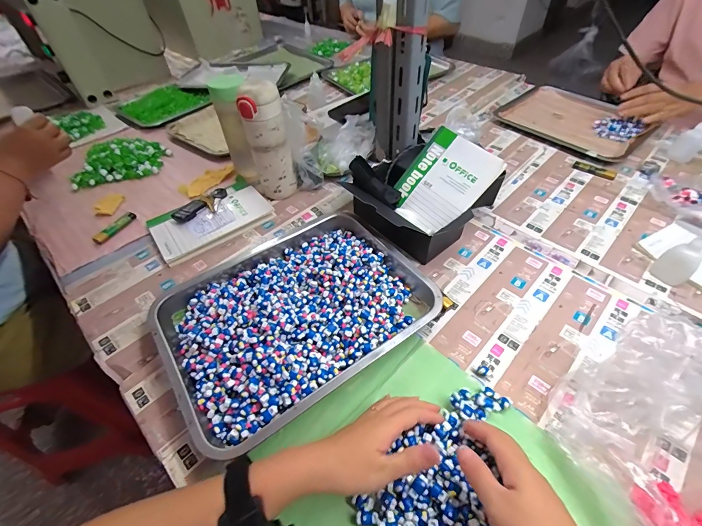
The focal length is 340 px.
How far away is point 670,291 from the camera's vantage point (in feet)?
1.676

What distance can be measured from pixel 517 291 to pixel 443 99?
2.081 feet

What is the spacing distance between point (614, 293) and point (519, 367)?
21.3 cm

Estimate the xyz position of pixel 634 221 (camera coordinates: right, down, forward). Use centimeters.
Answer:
(51.2, -7.5, 61.5)

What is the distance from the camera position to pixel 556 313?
495 millimetres

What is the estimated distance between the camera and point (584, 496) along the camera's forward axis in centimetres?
33.9

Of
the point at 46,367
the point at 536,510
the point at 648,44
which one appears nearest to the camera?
the point at 536,510

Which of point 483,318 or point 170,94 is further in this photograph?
point 170,94

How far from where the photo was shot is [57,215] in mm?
739

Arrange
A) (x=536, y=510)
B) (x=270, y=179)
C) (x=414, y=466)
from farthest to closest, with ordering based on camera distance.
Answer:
(x=270, y=179) > (x=414, y=466) > (x=536, y=510)

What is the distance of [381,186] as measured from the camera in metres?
0.585

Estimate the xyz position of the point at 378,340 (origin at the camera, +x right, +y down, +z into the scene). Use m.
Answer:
(0.037, 0.103, 0.447)

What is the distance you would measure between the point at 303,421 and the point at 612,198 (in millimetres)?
695

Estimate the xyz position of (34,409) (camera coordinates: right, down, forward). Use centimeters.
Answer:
(-102.8, 47.8, 110.6)

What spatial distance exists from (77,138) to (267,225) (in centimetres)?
88.0

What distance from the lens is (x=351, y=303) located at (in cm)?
47.3

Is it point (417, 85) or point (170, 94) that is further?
point (170, 94)

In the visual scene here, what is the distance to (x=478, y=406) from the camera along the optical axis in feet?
1.298

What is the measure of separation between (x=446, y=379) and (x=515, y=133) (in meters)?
0.675

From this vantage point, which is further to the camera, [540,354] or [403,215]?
[403,215]

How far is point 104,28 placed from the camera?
0.861m

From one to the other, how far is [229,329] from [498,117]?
840 millimetres

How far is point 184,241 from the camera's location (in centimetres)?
59.3
